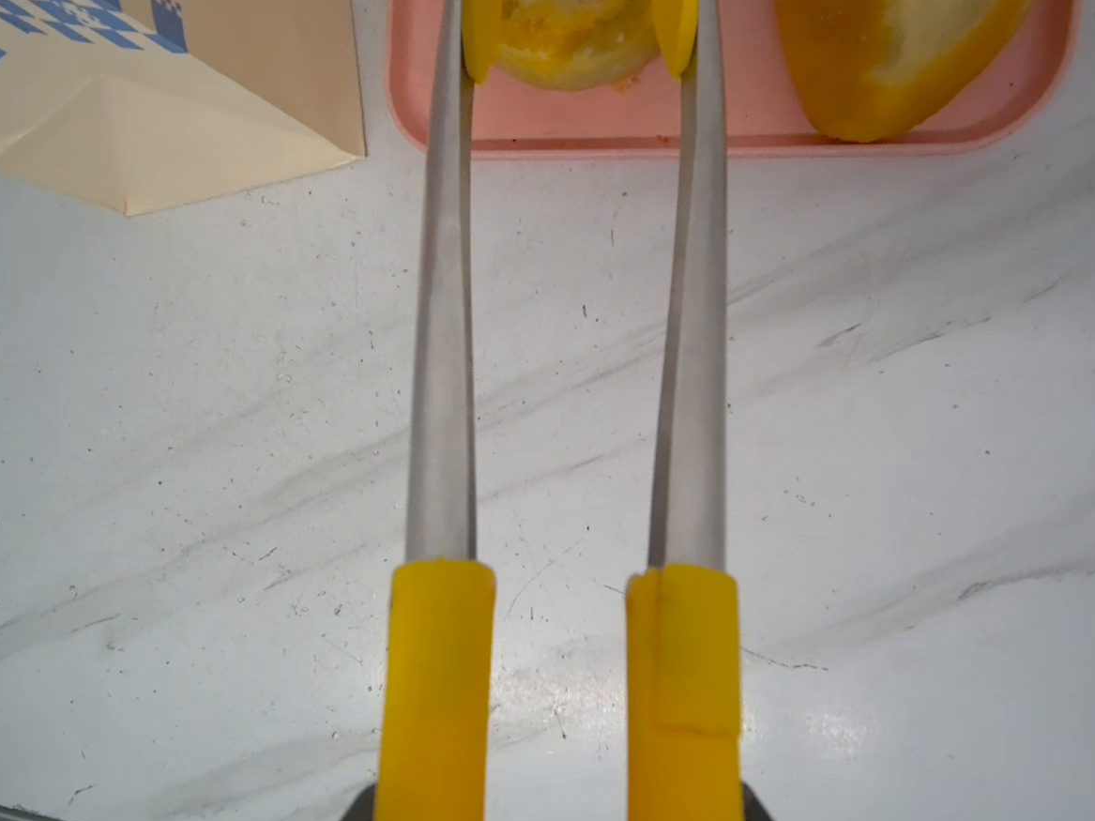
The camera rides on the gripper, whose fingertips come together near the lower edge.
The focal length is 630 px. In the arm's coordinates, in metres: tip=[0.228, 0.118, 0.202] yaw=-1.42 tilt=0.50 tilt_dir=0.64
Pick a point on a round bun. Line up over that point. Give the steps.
Round bun: at (571, 40)
Where the gripper would land: (560, 817)
Gap right in the image ≈ -0.035 m
Gap up in the image ≈ 0.196 m
Image right, in the arm's axes = (cos(yaw), sin(yaw)) = (cos(-1.42), sin(-1.42)) = (0.150, -0.989)
Image up, in the arm's axes = (-sin(yaw), cos(yaw)) = (0.989, 0.150)
Move = gap right × image right + gap up × image up = -0.035 × (0.150, -0.989) + 0.196 × (0.989, 0.150) = (0.189, 0.064) m
Target = tip + move = (0.228, 0.118) + (0.189, 0.064) = (0.417, 0.182) m
Distance to move = √(0.189² + 0.064²) = 0.200 m
Already lined up (within 0.02 m)? 0.200 ≥ 0.02, so no
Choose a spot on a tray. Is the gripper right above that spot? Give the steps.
Tray: at (621, 118)
Where the gripper would land: (560, 817)
Gap right in the image ≈ -0.022 m (measured parallel to the ground, though from here the point appears right of the landing spot)
Gap up in the image ≈ 0.184 m
Image right, in the arm's axes = (cos(yaw), sin(yaw)) = (cos(-1.42), sin(-1.42)) = (0.150, -0.989)
Image up, in the arm's axes = (-sin(yaw), cos(yaw)) = (0.989, 0.150)
Move = gap right × image right + gap up × image up = -0.022 × (0.150, -0.989) + 0.184 × (0.989, 0.150) = (0.179, 0.049) m
Target = tip + move = (0.228, 0.118) + (0.179, 0.049) = (0.407, 0.167) m
Distance to move = √(0.179² + 0.049²) = 0.186 m
Lined up (within 0.02 m)? 0.186 ≥ 0.02, so no
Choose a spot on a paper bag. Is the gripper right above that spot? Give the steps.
Paper bag: at (102, 44)
Where the gripper would land: (560, 817)
Gap right in the image ≈ -0.181 m
Gap up in the image ≈ 0.177 m
Image right, in the arm's axes = (cos(yaw), sin(yaw)) = (cos(-1.42), sin(-1.42)) = (0.150, -0.989)
Image up, in the arm's axes = (-sin(yaw), cos(yaw)) = (0.989, 0.150)
Move = gap right × image right + gap up × image up = -0.181 × (0.150, -0.989) + 0.177 × (0.989, 0.150) = (0.148, 0.206) m
Target = tip + move = (0.228, 0.118) + (0.148, 0.206) = (0.376, 0.324) m
Distance to move = √(0.148² + 0.206²) = 0.254 m
Lined up (within 0.02 m)? 0.254 ≥ 0.02, so no
